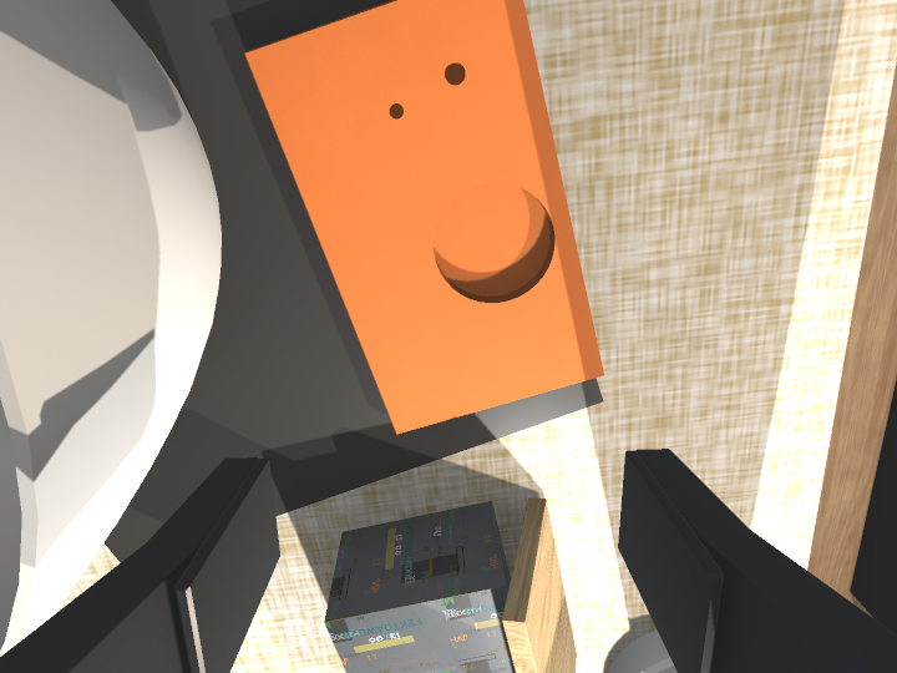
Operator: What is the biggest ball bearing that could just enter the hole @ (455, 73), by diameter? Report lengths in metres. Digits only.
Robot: 0.008
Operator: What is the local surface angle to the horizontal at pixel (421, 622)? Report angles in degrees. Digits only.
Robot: 0
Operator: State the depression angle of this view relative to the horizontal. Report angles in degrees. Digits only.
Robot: 68
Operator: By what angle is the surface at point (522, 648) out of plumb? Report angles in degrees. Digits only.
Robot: 72
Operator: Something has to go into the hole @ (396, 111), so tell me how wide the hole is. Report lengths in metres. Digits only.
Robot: 0.005
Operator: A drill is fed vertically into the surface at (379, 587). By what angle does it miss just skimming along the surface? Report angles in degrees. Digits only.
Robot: 0
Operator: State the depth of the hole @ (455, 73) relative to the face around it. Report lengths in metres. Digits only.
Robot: 0.007
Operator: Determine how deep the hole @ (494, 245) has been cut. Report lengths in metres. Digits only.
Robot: 0.009
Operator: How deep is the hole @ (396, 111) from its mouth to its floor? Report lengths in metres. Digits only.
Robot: 0.005
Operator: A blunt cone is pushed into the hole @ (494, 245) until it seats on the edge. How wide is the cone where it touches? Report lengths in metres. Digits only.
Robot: 0.049
